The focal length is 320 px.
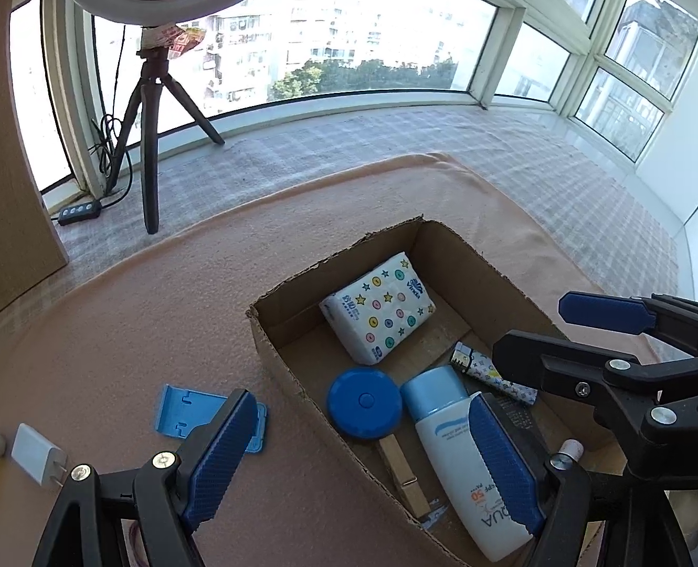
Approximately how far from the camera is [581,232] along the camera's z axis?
1.432 ft

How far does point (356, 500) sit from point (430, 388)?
91 millimetres

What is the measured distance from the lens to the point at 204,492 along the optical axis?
64mm

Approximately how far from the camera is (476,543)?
0.14 meters

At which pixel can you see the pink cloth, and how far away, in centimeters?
(152,315), 23.9 centimeters

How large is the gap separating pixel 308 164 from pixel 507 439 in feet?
1.32

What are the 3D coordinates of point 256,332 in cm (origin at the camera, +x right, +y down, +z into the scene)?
(-5.4, 2.8, 18.1)

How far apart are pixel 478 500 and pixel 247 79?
1.929 feet

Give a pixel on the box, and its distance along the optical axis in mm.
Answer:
(278, 362), 165 mm

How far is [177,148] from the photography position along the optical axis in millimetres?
393

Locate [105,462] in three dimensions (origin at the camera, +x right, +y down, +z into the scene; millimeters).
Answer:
(-180, 124, 157)

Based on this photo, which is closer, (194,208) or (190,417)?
(190,417)

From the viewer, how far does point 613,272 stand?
1.277 ft

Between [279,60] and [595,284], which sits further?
[279,60]

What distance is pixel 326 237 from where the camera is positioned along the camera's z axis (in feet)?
1.05

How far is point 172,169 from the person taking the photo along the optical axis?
1.230ft

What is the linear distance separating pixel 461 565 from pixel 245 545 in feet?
0.43

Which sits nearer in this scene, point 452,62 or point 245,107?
point 245,107

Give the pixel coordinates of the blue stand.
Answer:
(210,415)

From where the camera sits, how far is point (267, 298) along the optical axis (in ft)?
0.63
